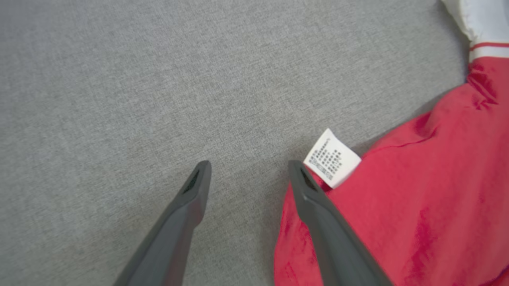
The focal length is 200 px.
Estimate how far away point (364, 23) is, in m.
0.160
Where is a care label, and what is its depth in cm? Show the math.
Location: (332, 157)
Edge pixels: (317, 174), (344, 144)
Size in pixels = √((344 − 317)² + (174 − 144)²) = 40 px
Real size ≈ 2.4 cm
Distance = focal length × real size ÷ size in pixels = 200 × 2.4 ÷ 40 = 12.0 cm
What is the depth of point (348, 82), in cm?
14.6
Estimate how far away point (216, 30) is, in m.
0.144
